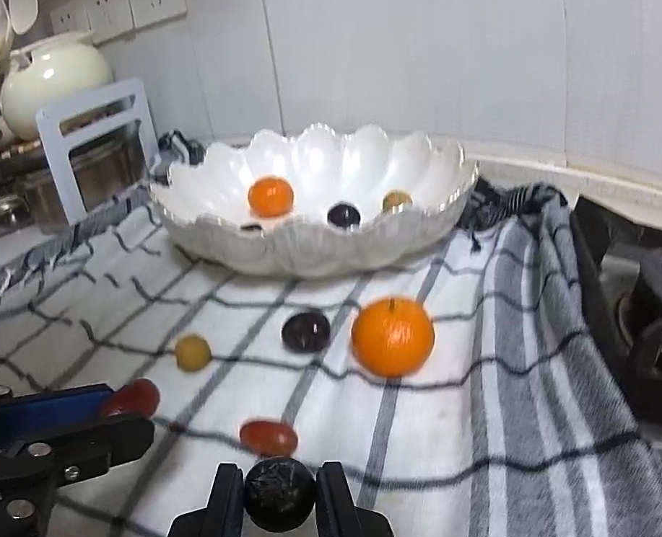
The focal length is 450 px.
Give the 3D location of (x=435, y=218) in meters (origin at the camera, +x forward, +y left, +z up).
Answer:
(0.298, -0.071, 0.036)

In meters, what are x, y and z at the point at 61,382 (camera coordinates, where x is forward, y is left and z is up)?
(0.246, 0.177, -0.069)

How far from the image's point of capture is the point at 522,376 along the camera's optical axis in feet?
0.724

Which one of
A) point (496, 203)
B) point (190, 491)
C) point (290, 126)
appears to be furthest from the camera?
point (290, 126)

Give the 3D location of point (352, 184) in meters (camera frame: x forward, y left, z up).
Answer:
(0.477, -0.024, 0.091)

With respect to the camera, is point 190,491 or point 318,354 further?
point 318,354

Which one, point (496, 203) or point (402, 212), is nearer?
point (402, 212)

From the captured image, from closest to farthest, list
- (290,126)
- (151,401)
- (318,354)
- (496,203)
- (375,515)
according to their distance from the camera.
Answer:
(375,515)
(151,401)
(318,354)
(496,203)
(290,126)

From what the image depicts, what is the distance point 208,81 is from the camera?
0.537 meters

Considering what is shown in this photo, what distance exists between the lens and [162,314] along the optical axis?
12.19 inches

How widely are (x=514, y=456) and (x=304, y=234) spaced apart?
169 millimetres

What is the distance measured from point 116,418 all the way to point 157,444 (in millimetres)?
89

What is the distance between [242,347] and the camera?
27.1 cm

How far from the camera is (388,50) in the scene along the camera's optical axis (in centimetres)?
45.5

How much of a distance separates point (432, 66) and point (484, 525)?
445 mm

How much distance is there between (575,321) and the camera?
208mm

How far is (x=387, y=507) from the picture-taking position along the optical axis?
0.168 metres

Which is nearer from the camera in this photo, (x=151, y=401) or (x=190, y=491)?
(x=151, y=401)

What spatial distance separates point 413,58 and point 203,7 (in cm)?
26.3

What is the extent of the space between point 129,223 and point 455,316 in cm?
34.5

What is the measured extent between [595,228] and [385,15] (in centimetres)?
31.1

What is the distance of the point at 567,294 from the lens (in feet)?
0.760

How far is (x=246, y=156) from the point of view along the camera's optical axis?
47.5 cm
